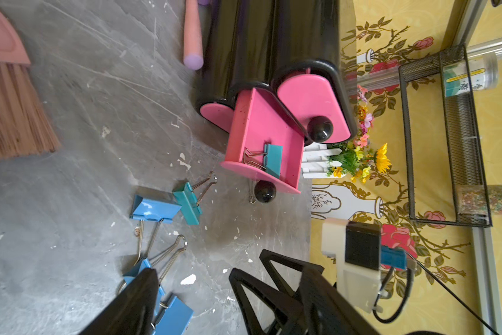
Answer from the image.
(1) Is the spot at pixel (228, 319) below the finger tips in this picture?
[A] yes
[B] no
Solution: A
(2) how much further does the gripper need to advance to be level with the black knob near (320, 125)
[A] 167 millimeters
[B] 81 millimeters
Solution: A
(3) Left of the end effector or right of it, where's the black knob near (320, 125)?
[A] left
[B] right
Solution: B
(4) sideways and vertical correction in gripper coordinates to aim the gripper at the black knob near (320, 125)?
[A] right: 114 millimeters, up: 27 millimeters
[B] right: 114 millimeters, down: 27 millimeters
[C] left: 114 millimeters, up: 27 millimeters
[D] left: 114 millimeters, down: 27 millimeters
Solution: A
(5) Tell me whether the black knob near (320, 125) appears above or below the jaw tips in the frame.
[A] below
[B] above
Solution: B
